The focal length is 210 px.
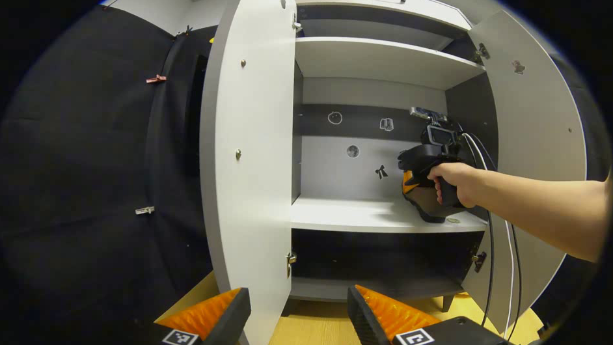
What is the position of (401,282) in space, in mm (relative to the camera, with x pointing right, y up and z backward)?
(250, -310, -422)

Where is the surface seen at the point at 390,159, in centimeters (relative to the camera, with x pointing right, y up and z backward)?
(26.7, 5.0, -62.4)

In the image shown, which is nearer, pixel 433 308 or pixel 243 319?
pixel 243 319

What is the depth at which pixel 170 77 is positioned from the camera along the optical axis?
0.79m

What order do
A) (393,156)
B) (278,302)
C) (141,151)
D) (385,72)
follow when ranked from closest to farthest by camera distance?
(278,302) < (385,72) < (393,156) < (141,151)

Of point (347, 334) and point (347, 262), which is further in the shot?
point (347, 262)

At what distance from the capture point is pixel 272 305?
10.87 inches

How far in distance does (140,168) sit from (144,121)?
25.3 centimetres

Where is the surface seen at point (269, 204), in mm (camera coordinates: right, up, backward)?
(-50, -47, -270)

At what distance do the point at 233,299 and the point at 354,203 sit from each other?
1.549 feet

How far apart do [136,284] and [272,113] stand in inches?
38.44

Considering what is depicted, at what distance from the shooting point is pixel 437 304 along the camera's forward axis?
414 millimetres

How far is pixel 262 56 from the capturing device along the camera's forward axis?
21.6 centimetres

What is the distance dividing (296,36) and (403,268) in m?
0.74

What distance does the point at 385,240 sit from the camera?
62.3 centimetres

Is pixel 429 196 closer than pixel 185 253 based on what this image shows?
Yes

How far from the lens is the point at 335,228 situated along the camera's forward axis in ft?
1.24

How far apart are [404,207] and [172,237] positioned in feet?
3.27

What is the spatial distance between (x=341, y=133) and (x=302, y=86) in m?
0.21

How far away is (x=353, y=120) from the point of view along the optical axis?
62.5 centimetres

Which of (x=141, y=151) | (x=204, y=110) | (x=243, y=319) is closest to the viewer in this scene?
(x=243, y=319)

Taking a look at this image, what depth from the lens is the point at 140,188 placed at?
0.71m

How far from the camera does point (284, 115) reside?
33.1 centimetres
